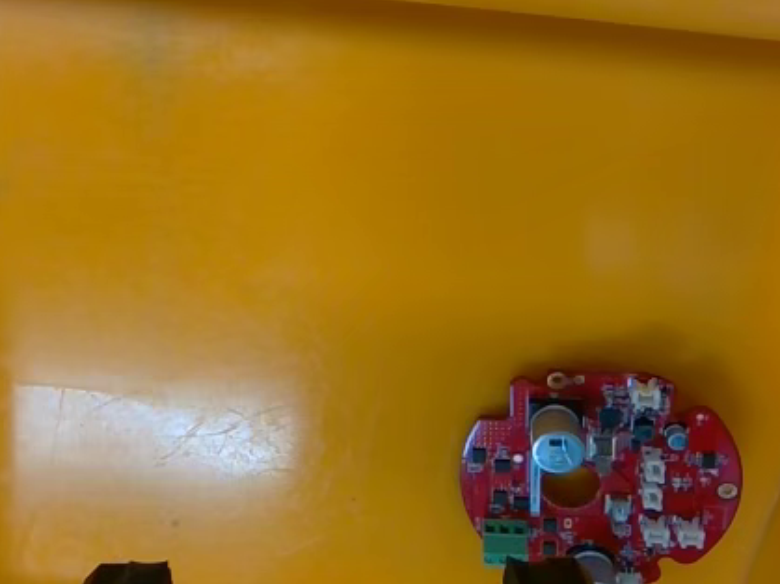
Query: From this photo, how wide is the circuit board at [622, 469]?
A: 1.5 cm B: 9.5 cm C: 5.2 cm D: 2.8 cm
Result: B
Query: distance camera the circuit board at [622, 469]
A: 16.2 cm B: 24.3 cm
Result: B
